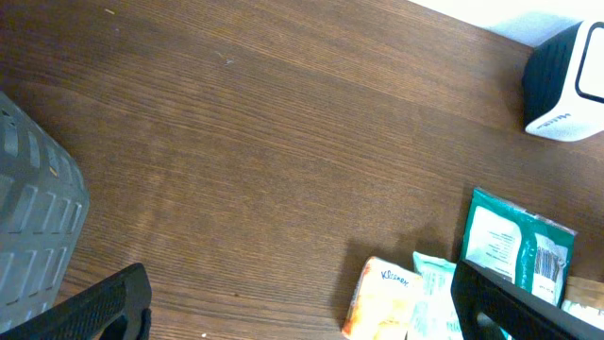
Which half, bottom or top, does the barcode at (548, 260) occupy after the frame is given a three-quarter turn anticlockwise? Answer: bottom
For someone behind the camera facing the same way, is the barcode on their right-hand side? Answer: yes
Placing a thin print of this photo face down on a lightbox and looking down through the paper, which side would the light green packet at (516, 244) appear on: left or right? Answer: left
